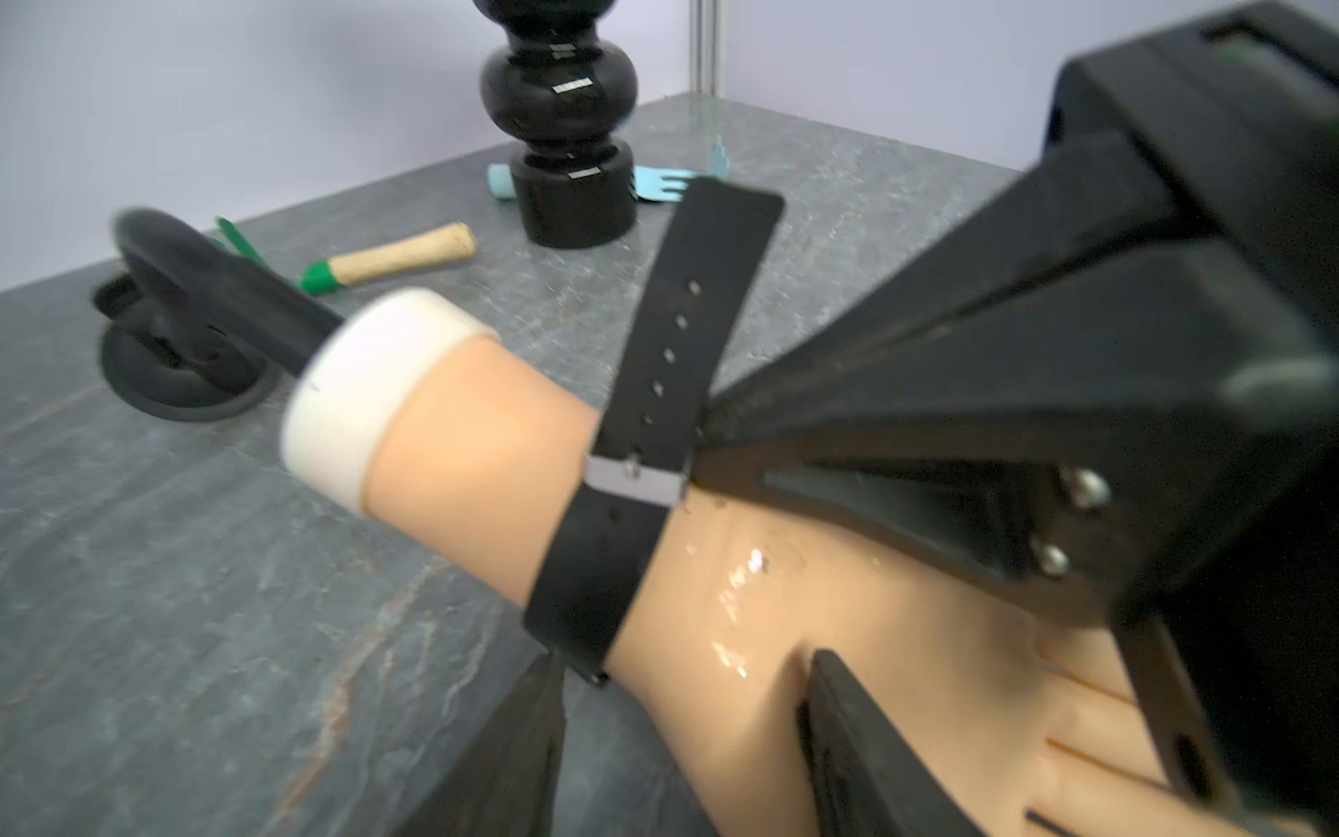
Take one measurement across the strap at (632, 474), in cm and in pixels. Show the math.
True span ~ 8.9 cm
Edge pixels: (564, 659), (738, 187)
Apparent span = sqrt((738 - 564)**2 + (659 - 187)**2) = 503 px
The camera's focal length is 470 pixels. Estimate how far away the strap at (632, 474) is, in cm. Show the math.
Depth = focal length * true span / apparent span = 470 * 8.9 / 503 = 8.3 cm
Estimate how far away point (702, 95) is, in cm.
65.0
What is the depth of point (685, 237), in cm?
8.6
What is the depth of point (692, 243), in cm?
8.6
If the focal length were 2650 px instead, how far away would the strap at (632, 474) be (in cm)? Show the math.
Depth = focal length * true span / apparent span = 2650 * 8.9 / 503 = 46.9 cm
